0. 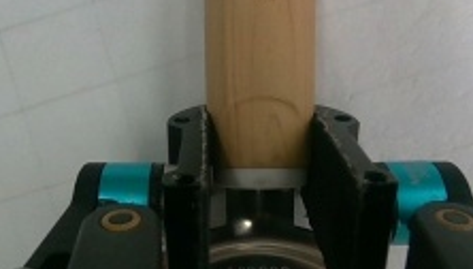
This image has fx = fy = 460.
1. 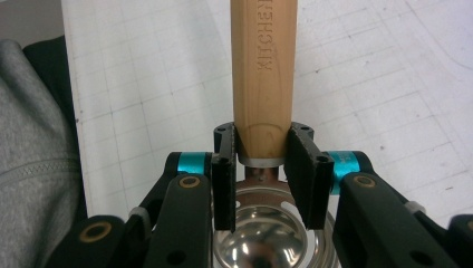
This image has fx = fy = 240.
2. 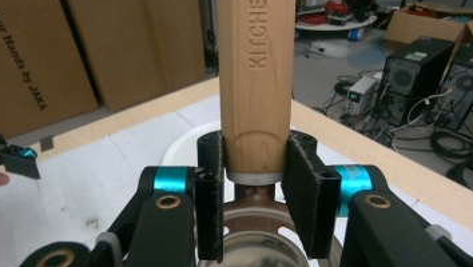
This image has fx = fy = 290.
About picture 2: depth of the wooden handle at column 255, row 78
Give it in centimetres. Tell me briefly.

The camera is 9.4 cm from the wooden handle at column 255, row 78.

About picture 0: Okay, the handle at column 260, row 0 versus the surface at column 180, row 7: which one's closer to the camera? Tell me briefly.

The handle at column 260, row 0 is nearer.

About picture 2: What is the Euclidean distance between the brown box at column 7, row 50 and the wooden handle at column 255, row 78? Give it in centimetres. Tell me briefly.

Somewhere around 178.5 cm.

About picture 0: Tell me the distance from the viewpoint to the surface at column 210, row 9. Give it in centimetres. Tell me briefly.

Estimated at 8.8 cm.

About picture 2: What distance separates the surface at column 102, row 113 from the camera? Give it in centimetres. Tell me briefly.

I'd estimate 177.8 cm.

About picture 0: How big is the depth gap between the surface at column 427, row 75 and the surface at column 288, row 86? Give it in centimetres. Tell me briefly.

2.5 cm more distance.

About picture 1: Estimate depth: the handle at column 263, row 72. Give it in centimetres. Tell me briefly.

Roughly 9.0 cm from the viewpoint.

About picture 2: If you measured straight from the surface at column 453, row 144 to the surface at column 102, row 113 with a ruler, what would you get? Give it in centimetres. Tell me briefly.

Close to 191.5 cm.

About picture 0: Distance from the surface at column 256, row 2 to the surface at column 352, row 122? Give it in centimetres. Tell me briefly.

2.8 cm

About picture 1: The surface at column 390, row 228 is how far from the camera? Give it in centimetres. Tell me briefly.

That's 5.0 cm.

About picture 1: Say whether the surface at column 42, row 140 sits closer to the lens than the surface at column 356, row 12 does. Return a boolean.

false

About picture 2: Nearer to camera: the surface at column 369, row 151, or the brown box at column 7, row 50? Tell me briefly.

Should be the surface at column 369, row 151.

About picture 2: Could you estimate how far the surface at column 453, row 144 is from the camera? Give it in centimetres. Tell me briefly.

Maybe 142.2 cm.

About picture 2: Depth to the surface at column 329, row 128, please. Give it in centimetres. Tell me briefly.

I'd say 49.5 cm.

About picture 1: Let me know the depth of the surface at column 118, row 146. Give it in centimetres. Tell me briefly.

Close to 17.2 cm.

